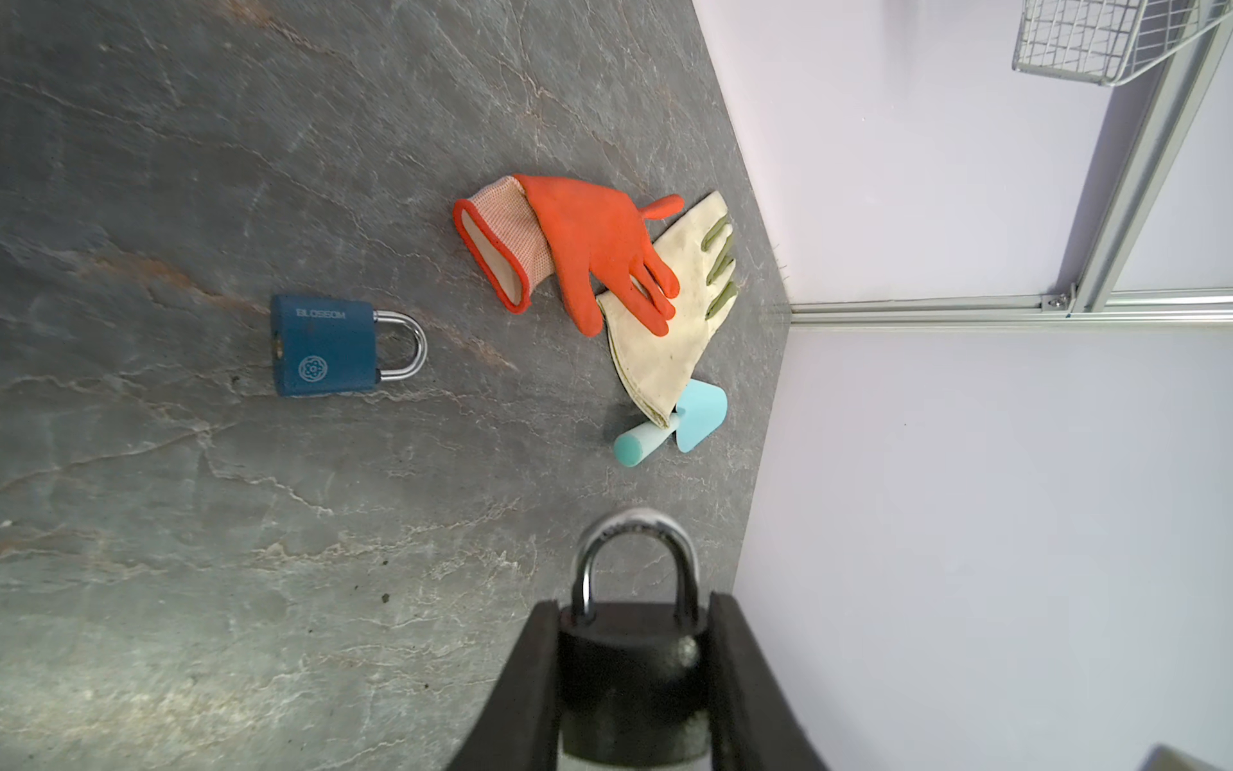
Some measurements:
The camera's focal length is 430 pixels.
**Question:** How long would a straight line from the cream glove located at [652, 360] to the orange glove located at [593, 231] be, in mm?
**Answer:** approximately 142mm

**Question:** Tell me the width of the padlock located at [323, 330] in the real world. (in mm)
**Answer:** approximately 36mm

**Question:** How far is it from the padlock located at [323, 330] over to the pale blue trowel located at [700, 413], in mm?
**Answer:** approximately 357mm

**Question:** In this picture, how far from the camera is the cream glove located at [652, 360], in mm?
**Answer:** approximately 399mm

